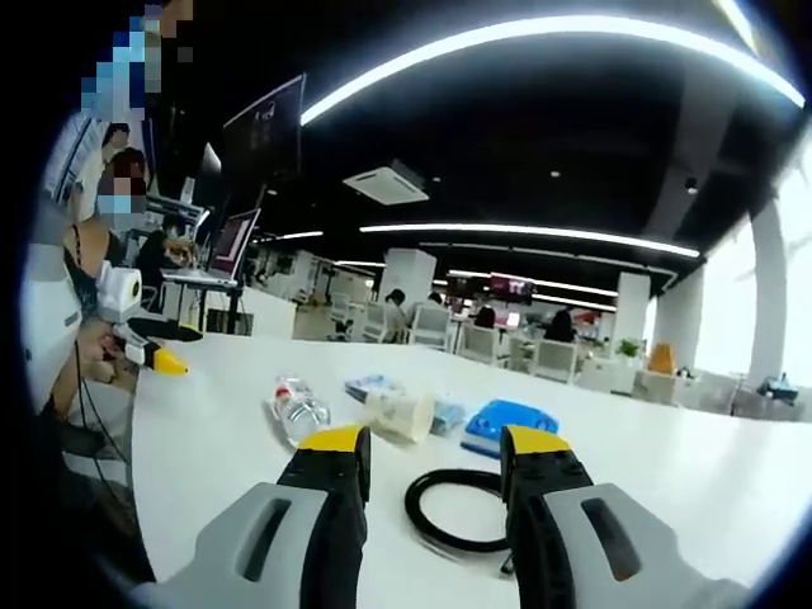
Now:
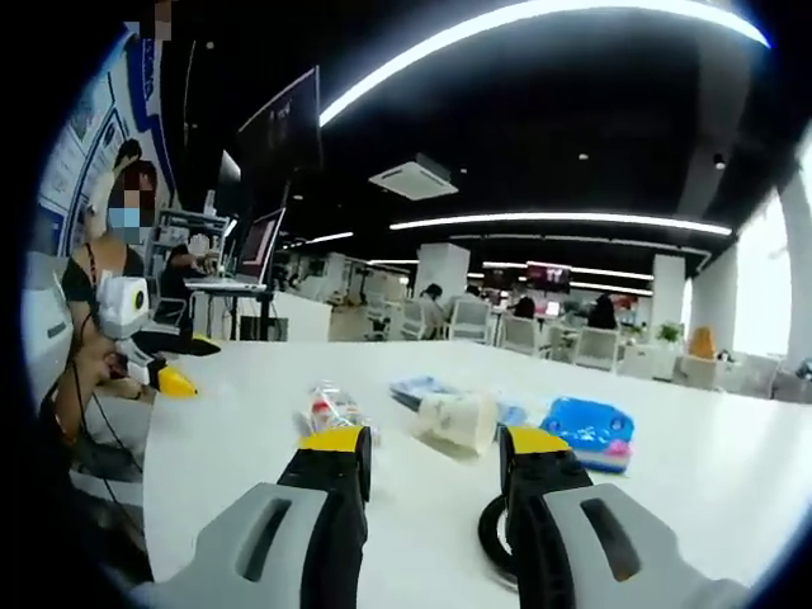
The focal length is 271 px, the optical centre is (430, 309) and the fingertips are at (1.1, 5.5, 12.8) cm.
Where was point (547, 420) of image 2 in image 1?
[476, 418]
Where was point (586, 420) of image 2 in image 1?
[513, 420]
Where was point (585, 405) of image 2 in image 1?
[513, 407]
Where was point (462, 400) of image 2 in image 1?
[405, 395]
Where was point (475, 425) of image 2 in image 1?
[412, 417]
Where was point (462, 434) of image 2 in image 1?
[402, 424]
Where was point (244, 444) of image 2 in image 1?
[219, 424]
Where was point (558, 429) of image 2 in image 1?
[489, 426]
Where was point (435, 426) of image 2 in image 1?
[380, 417]
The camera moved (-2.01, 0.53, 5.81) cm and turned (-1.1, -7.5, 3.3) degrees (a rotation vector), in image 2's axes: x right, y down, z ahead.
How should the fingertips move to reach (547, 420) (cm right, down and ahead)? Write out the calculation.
In image 1: (476, 418)
Lens distortion: too large to triangulate
Depth ≈ 29.5 cm
Right of the camera ≈ 14.5 cm
Down from the camera ≈ 13.8 cm
Offset = (right, down, depth) - fingertips = (14.5, 13.8, 29.5) - (1.1, 5.5, 12.8) = (13.4, 8.3, 16.7) cm
Between the fingers? no
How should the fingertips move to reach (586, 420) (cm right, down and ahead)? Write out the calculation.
In image 1: (513, 420)
Lens distortion: too large to triangulate
Depth ≈ 27.9 cm
Right of the camera ≈ 19.6 cm
Down from the camera ≈ 14.0 cm
Offset = (right, down, depth) - fingertips = (19.6, 14.0, 27.9) - (1.1, 5.5, 12.8) = (18.5, 8.5, 15.1) cm
Between the fingers? no
